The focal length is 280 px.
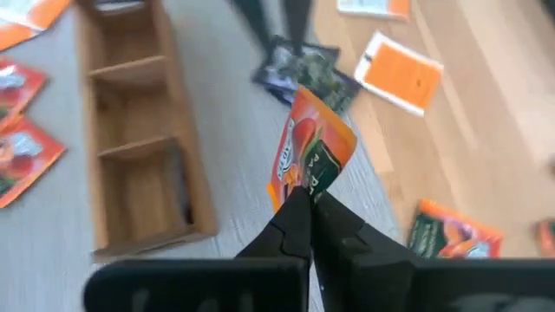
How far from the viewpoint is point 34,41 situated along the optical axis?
0.299 m

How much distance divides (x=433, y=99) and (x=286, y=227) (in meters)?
0.290

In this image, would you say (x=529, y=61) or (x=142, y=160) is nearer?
(x=142, y=160)

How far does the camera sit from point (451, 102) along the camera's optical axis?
0.298 meters

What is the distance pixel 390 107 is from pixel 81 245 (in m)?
0.316

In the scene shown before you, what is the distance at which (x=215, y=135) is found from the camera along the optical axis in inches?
10.81

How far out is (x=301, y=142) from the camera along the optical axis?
4.51 inches

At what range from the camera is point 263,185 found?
0.857 feet

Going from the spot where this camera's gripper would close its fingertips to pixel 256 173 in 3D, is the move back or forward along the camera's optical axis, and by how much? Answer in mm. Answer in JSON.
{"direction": "forward", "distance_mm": 155}

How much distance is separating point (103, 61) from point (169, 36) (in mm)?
75

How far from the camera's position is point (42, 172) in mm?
255

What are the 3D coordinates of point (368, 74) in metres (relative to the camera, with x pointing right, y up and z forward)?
(0.098, 0.087, 0.301)

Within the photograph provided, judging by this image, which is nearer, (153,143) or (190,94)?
(153,143)

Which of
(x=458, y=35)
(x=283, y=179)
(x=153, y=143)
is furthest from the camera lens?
(x=458, y=35)

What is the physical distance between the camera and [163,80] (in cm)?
27.8

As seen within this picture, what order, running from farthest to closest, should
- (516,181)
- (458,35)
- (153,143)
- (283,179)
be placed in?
(458,35), (516,181), (153,143), (283,179)

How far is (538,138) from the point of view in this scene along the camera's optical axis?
28.7 centimetres

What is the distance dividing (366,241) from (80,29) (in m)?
0.304

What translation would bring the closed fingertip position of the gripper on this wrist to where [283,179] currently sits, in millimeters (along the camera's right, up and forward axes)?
(-8, 8, 16)

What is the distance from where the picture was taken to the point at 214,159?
26.7 centimetres

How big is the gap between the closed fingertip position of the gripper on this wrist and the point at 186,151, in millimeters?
140

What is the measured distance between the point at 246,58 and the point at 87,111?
159 millimetres

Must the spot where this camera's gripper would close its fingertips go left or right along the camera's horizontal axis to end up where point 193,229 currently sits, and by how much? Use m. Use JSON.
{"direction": "left", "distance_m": 0.068}

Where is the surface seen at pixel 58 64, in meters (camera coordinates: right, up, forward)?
(-0.228, 0.095, 0.292)

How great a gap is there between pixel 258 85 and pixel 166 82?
0.304 ft

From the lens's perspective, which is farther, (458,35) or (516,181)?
(458,35)

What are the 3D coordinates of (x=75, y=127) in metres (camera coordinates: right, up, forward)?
(-0.196, 0.027, 0.271)
